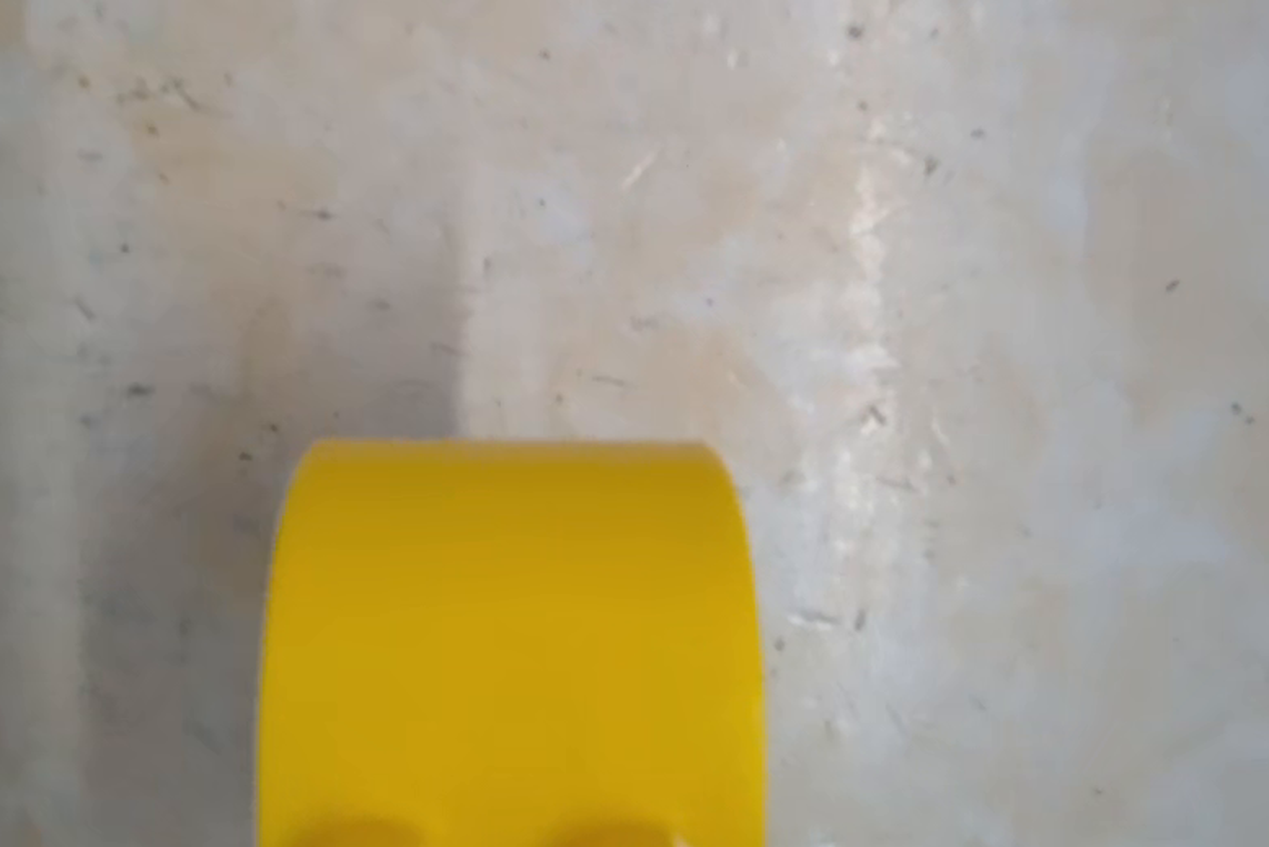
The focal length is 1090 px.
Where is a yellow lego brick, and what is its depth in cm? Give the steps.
Location: (512, 758)
Opposite edges: (260, 830), (762, 830)
Apparent size = 762 − 260 = 502 px
Real size ≈ 2.9 cm
Depth = focal length × real size / apparent size = 1090 × 2.9 / 502 = 6.3 cm
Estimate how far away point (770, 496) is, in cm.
12.4
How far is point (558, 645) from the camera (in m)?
0.07
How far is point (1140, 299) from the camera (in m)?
0.12
